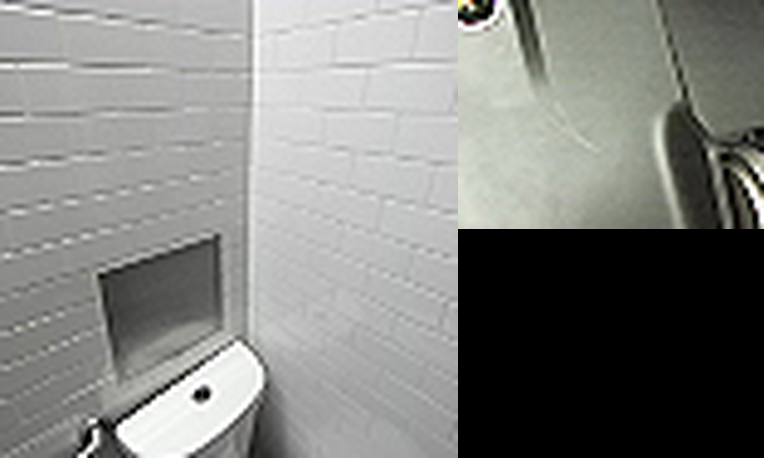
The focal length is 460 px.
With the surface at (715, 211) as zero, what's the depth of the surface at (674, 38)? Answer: By about 11.8 centimeters.
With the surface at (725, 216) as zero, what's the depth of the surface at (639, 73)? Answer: By about 6.4 centimeters.
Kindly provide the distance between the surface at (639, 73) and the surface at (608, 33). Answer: It comes to 5.0 centimeters.
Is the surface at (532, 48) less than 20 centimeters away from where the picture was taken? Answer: No
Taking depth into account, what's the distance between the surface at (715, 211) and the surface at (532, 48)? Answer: Best guess: 22.3 centimeters.
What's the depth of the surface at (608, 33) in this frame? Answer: It's roughly 45.7 centimeters from the lens.
